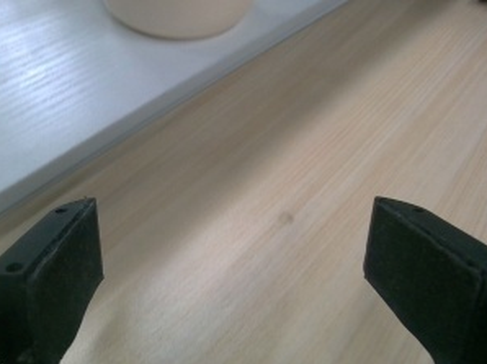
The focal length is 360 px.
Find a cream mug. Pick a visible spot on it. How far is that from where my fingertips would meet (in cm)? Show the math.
Where the fingertips would meet: at (228, 219), depth: about 11.4 cm
Cream mug: at (178, 20), depth: about 18.4 cm
Ahead = object depth - fingertip depth = 18.4 - 11.4 = 7.0 cm
Right of the fingertips: about -1.9 cm
Down from the fingertips: about -9.9 cm
Straight-line distance = sqrt(ahead^2 + right^2 + down^2) = sqrt(7.0^2 + (-1.9)^2 + (-9.9)^2) = 12.3 cm
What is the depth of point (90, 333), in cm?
11.5
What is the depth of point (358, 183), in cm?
15.7
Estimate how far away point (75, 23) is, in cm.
18.7
